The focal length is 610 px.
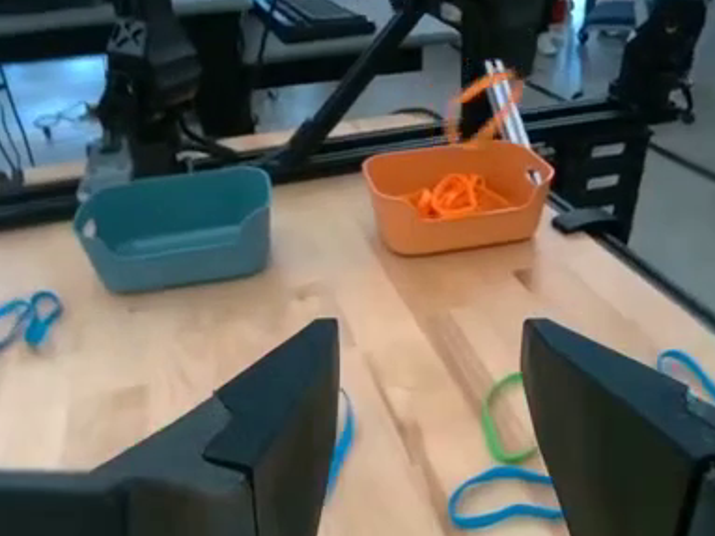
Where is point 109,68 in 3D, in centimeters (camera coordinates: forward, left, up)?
(55.8, 22.8, 18.4)

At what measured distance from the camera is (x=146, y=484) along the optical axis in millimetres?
38

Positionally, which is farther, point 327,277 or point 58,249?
point 58,249

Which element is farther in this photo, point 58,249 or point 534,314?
point 58,249

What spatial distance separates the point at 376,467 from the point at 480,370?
0.100 metres

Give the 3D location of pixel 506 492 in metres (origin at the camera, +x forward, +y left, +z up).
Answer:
(0.309, -0.077, -0.114)

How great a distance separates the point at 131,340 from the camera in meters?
0.441

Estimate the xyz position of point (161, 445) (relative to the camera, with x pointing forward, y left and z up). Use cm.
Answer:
(6.5, 2.0, -1.9)

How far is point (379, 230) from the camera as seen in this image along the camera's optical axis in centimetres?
52.4

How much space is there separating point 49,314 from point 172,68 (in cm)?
25.0

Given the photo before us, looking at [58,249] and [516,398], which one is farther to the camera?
[58,249]

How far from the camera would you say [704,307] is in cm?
42.5

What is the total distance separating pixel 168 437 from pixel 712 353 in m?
0.409

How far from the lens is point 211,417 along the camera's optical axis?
7.0 centimetres

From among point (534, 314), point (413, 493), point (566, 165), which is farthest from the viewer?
point (566, 165)

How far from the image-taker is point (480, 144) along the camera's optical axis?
568 mm

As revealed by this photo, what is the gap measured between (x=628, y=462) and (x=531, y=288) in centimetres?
40.4

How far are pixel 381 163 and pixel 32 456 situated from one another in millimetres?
352

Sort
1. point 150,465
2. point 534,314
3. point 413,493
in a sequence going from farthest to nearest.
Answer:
point 534,314
point 413,493
point 150,465

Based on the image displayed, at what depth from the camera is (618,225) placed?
0.535 metres

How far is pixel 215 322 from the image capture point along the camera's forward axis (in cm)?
45.4

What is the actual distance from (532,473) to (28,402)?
1.021 ft

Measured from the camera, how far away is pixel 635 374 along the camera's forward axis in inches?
3.16
